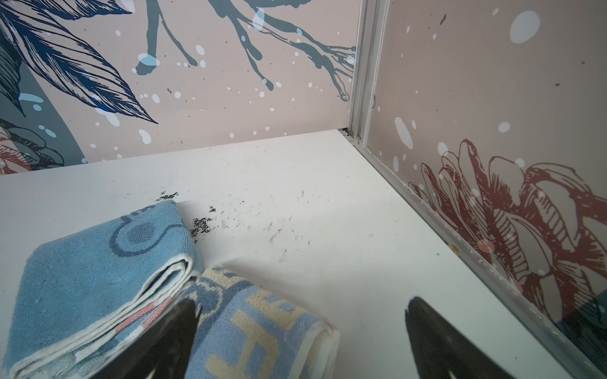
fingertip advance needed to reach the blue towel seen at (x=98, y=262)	0.088 meters
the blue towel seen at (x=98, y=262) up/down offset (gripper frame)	down by 0.064 meters
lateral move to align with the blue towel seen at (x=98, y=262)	left by 0.196 meters
